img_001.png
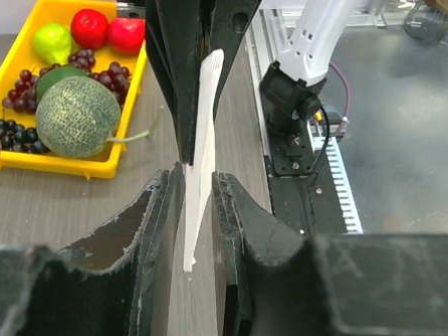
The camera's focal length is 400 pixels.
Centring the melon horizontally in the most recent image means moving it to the right.
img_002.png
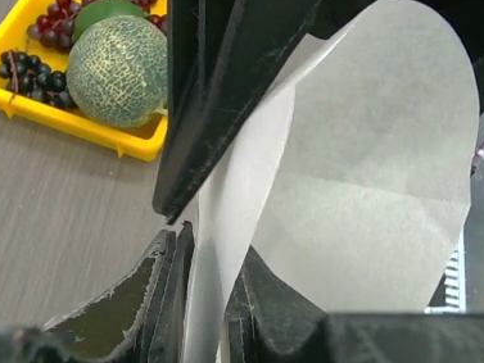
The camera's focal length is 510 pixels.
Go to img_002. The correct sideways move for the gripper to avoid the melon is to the right.
